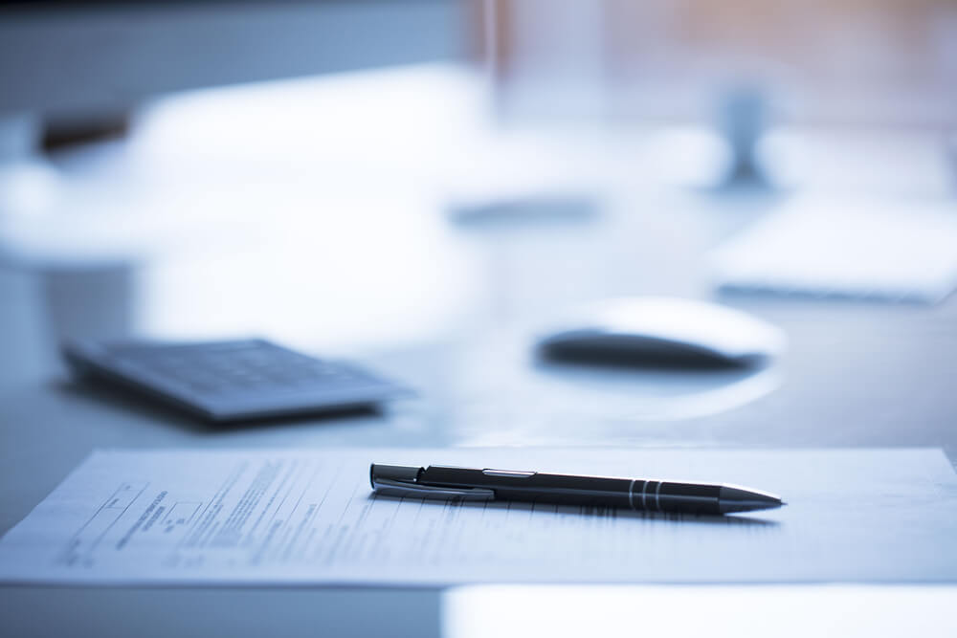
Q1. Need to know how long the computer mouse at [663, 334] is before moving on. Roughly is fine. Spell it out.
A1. Eleven centimetres

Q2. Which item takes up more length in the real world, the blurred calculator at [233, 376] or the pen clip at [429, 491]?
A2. The blurred calculator

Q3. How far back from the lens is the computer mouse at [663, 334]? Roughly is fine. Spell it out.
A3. Eighty-three centimetres

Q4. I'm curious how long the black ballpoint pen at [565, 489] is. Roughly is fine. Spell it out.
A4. Fourteen centimetres

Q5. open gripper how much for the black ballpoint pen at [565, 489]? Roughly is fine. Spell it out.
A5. One centimetre

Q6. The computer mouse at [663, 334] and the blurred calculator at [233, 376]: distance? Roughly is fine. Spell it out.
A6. Nineteen centimetres

